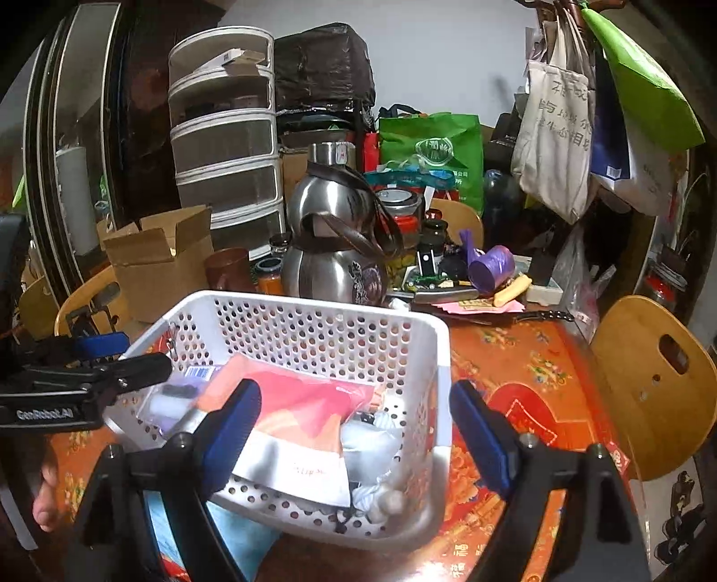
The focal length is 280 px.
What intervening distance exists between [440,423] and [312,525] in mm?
153

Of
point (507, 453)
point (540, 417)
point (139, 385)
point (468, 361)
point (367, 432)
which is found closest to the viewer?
point (507, 453)

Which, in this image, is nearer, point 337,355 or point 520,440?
point 520,440

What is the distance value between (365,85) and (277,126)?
33.8 cm

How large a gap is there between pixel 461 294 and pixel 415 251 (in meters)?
0.115

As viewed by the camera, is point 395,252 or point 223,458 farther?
point 395,252

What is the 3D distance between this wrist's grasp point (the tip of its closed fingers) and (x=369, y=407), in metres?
0.101

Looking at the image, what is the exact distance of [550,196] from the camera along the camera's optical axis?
19.86 inches

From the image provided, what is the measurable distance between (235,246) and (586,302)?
2.815 feet

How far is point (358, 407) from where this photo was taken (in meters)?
0.213

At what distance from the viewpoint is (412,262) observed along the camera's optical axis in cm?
48.5

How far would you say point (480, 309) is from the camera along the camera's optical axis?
41.8 cm

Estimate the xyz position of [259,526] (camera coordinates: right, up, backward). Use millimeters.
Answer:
(-79, -182, -164)

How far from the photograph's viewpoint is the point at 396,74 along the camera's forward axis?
87.6 cm

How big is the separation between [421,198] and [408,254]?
12.8 cm

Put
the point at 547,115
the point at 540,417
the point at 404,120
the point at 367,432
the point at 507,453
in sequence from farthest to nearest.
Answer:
the point at 404,120 > the point at 547,115 > the point at 540,417 > the point at 367,432 > the point at 507,453

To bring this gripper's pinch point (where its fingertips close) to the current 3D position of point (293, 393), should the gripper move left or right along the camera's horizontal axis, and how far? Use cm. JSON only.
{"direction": "left", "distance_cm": 5.1}

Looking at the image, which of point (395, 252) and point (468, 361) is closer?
point (395, 252)

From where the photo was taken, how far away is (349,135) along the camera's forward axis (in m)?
0.763

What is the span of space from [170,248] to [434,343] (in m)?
0.397

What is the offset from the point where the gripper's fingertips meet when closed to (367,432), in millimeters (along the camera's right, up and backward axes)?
(8, -61, -70)

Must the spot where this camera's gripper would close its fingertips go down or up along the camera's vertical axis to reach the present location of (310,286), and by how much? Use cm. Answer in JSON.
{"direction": "up", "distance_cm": 6.4}

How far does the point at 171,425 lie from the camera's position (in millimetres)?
186

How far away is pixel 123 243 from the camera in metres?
0.347

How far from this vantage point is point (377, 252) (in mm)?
315

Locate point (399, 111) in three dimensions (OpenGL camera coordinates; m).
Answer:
(0.190, 0.834, -0.939)

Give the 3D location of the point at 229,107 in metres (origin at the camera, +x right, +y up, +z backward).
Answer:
(-0.251, 0.401, -0.400)
